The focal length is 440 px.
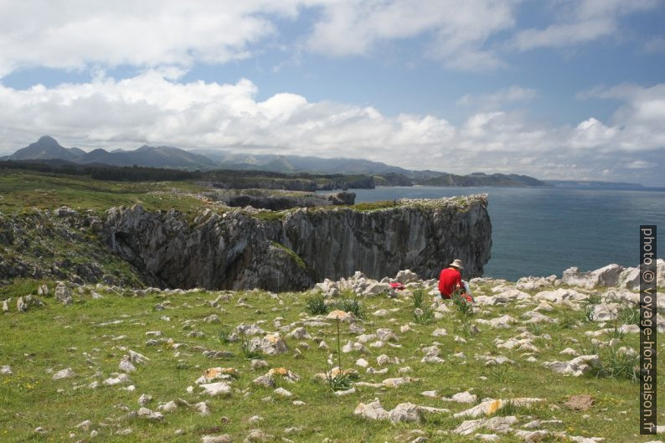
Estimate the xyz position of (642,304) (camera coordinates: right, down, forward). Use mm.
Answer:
(12307, 3288, 17375)

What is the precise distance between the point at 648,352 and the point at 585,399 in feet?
14.9

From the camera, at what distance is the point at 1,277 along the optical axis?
29.0m

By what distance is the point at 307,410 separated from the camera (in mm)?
9750

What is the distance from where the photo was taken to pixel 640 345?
1314cm

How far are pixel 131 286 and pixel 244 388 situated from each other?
115 ft

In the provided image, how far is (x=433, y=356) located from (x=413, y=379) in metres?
1.97

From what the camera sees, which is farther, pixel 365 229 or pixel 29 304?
pixel 365 229

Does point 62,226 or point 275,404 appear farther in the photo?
point 62,226

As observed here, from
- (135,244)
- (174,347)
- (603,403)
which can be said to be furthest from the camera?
(135,244)

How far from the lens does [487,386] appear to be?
10703 millimetres

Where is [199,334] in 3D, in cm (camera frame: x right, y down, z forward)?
(-506, 431, 1669)

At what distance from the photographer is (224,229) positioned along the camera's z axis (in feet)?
199

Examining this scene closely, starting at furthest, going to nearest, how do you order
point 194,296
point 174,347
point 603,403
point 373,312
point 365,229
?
point 365,229 → point 194,296 → point 373,312 → point 174,347 → point 603,403

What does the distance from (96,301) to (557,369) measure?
72.7ft

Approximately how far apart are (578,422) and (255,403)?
6730 mm

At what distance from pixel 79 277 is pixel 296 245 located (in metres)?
36.5

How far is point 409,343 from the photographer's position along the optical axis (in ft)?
48.8

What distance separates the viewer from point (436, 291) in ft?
74.8

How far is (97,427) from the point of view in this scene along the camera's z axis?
30.2 ft

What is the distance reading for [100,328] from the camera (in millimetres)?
18625

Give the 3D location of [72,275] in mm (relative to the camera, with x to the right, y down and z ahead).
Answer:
(-21277, 4386, 35844)

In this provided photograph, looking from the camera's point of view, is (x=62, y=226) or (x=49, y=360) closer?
(x=49, y=360)
